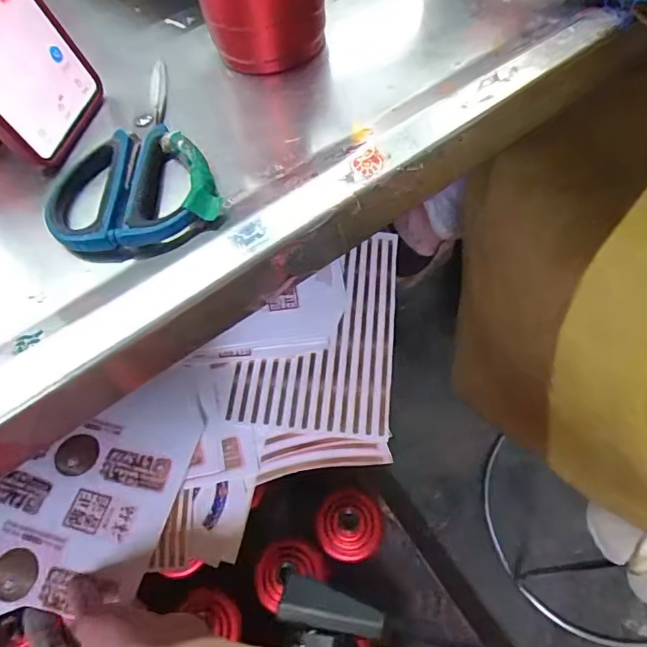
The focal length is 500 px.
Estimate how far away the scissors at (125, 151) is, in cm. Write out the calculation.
Edge pixels: (152, 72), (219, 226)
Physical size across the view ~ 9.8 cm
Apparent size = sqrt((219 - 152)**2 + (226 - 72)**2) = 168 px
Depth = focal length * physical size / apparent size = 500 * 9.8 / 168 = 29.2 cm
